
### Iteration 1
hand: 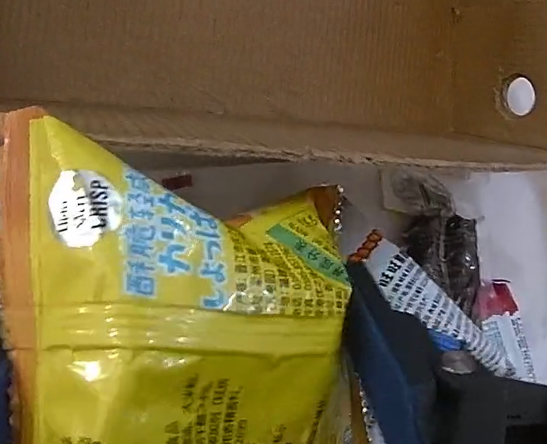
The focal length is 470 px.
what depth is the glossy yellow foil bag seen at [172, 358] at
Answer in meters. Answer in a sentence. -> It's about 0.071 m away.

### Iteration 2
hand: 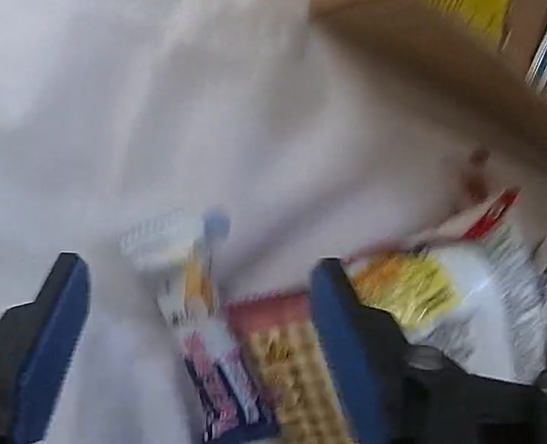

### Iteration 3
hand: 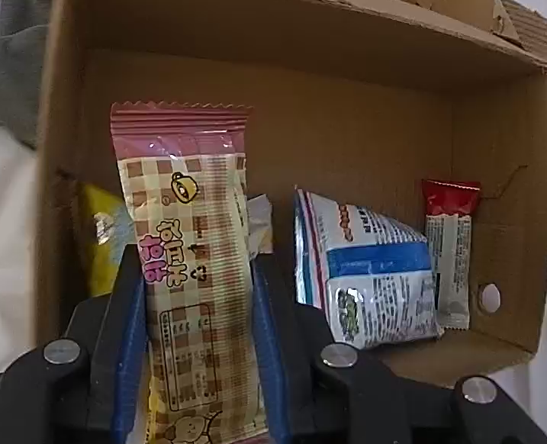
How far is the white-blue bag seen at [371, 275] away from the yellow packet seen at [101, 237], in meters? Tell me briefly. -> About 0.148 m, straight-line.
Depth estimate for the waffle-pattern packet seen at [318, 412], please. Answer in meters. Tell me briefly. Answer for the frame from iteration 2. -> Around 0.157 m.
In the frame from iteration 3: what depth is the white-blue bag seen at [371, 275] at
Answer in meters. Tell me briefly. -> Roughly 0.263 m.
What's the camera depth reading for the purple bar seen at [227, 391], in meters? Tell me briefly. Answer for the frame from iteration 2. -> 0.159 m.
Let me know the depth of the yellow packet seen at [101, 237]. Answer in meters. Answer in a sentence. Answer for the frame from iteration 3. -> I'd say 0.217 m.
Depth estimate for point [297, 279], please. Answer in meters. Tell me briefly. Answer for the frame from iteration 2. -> Maybe 0.179 m.
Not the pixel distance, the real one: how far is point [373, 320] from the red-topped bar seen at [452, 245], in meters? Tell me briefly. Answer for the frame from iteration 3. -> About 0.100 m.
